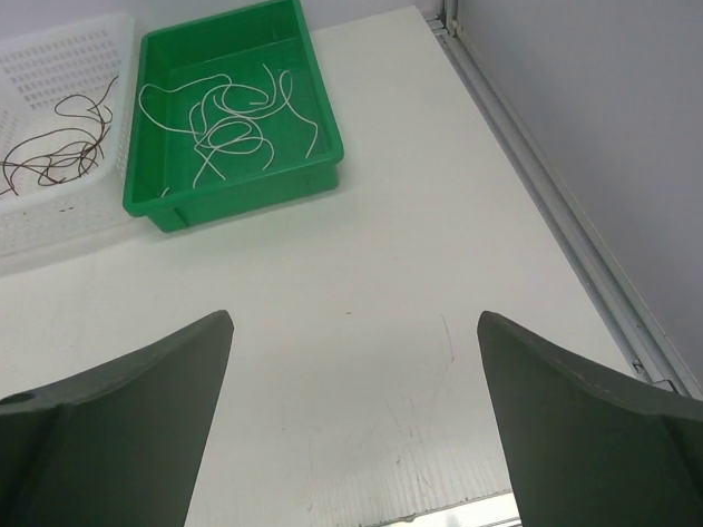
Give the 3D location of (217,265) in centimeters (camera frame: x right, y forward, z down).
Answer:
(-14.9, 48.4, 0.3)

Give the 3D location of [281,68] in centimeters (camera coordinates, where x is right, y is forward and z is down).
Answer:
(-10.7, 66.7, -29.8)

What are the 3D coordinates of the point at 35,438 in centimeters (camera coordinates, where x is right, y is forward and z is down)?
(-4.4, 6.0, 2.4)

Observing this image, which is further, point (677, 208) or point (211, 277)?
point (211, 277)

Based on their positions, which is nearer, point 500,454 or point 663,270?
point 500,454

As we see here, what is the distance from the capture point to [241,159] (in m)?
0.568

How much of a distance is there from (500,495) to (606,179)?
13.00 inches

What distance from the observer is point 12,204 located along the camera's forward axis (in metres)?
0.433

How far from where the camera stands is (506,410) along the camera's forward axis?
12.1 cm

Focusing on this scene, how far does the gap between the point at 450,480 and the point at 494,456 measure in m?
0.040

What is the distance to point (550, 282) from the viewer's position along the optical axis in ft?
1.364

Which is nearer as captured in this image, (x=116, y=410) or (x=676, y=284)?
(x=116, y=410)

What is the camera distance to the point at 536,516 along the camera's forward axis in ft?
0.331

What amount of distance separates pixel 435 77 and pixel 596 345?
42.0 cm

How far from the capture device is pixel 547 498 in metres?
0.095

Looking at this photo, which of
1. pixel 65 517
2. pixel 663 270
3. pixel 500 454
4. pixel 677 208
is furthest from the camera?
pixel 663 270

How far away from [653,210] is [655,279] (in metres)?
0.068

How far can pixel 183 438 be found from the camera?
0.110 meters

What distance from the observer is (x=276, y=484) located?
0.353 meters

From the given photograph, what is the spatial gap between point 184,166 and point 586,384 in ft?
1.908

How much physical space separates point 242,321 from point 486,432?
0.251m

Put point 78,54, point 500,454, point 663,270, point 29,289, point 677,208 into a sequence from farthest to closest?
point 78,54, point 29,289, point 663,270, point 677,208, point 500,454

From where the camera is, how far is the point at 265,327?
43.3 cm
